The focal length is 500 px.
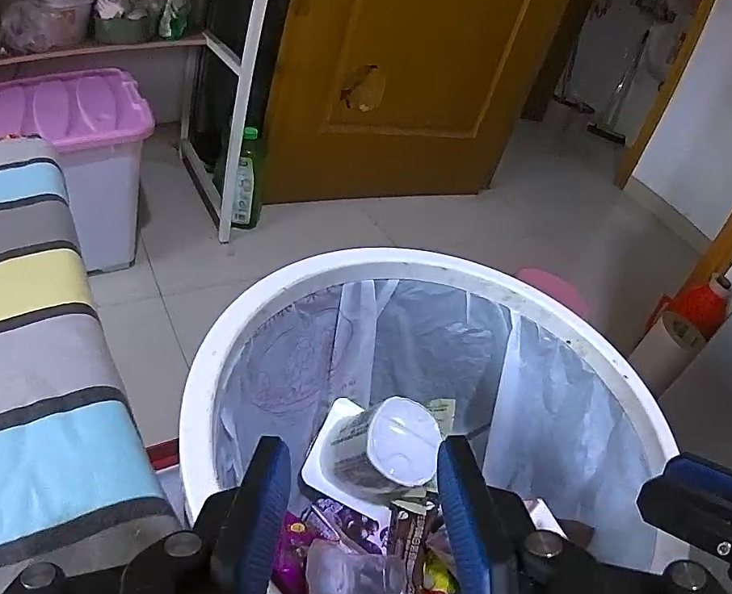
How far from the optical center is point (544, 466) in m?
0.285

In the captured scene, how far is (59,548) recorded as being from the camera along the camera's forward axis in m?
0.123

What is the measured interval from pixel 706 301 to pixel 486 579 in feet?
3.565

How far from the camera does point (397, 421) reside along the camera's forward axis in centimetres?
25.5

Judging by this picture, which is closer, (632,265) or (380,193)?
(380,193)

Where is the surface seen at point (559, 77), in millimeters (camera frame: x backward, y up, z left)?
(-2622, 1330, -1156)

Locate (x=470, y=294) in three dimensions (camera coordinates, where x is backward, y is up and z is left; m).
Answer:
(-0.296, 0.002, -0.063)

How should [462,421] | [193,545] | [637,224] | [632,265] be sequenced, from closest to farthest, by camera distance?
[193,545], [462,421], [632,265], [637,224]

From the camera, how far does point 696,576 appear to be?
0.059 m

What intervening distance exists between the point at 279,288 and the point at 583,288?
1.340 metres

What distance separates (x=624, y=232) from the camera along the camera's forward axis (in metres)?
1.855

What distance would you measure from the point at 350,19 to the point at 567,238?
1.050 metres

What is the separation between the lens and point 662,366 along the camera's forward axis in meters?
0.852

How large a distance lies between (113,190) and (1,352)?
0.704 meters

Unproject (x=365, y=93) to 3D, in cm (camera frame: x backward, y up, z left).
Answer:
(-114.1, 49.8, 0.1)

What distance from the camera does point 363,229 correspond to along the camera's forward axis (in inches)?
50.08

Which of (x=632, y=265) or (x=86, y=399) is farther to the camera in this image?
(x=632, y=265)

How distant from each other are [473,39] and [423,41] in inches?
6.30

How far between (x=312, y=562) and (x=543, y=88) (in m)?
2.867

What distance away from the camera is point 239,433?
0.731 ft

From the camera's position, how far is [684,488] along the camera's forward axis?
0.133 metres

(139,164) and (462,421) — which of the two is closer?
(462,421)

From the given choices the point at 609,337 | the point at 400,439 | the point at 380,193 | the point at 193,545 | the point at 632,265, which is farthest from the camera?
the point at 632,265
